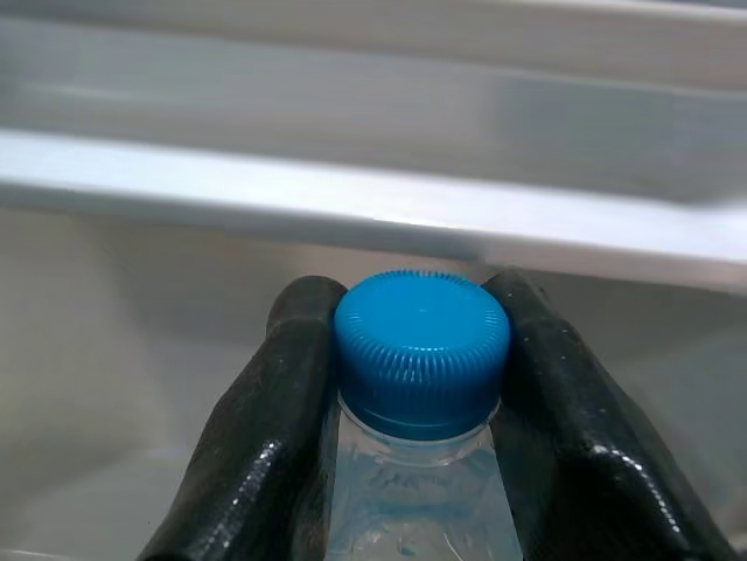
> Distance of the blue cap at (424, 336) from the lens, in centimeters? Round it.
about 7 cm
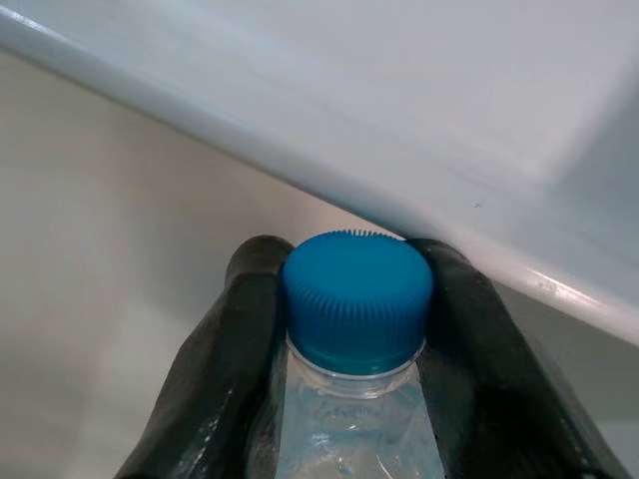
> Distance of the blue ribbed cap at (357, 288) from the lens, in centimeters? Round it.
about 7 cm
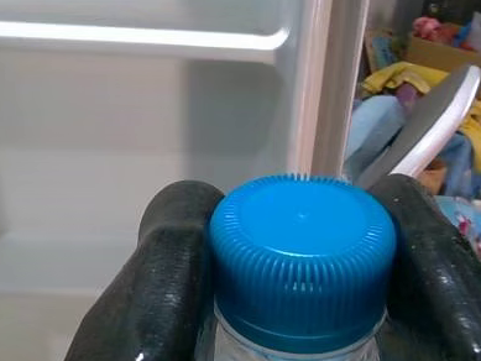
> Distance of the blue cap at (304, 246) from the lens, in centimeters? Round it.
about 7 cm
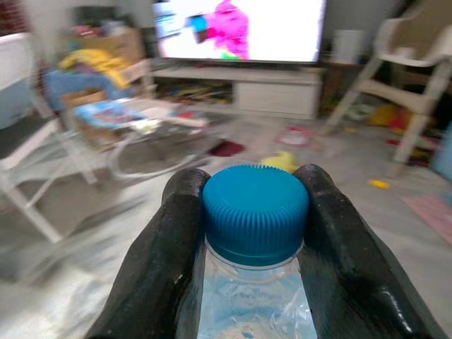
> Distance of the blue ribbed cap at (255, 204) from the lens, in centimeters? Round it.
about 7 cm
